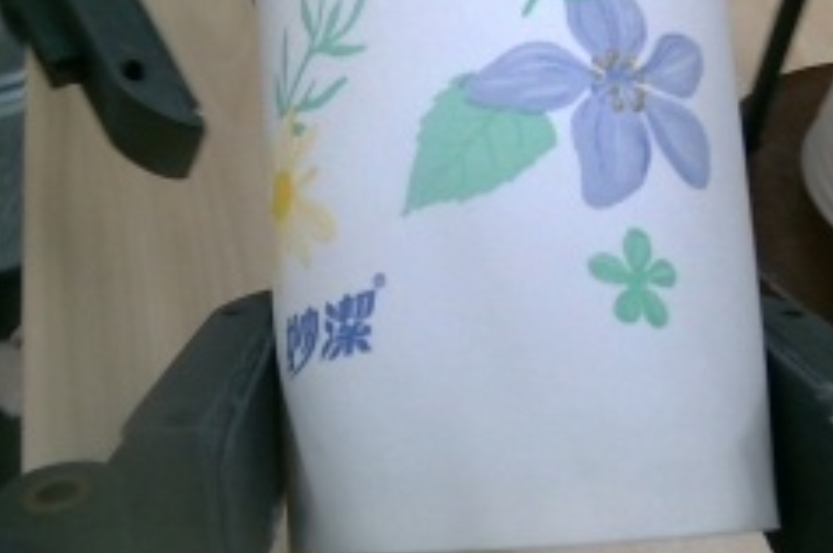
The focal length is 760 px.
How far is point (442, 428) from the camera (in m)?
0.063
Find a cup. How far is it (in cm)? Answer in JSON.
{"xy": [523, 229], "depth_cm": 6.3}
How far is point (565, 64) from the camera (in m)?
0.065
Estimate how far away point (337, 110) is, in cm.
6.9
